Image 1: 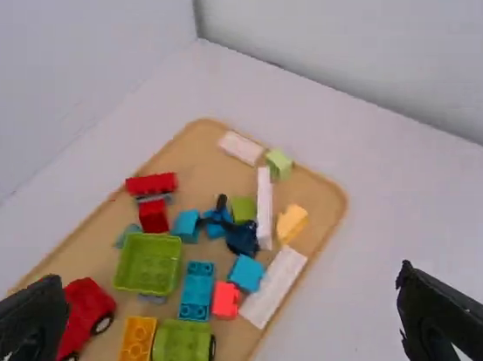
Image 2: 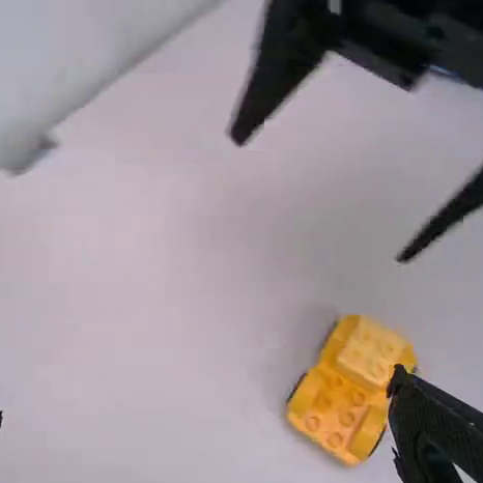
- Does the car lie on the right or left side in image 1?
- Left.
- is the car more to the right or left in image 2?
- Right.
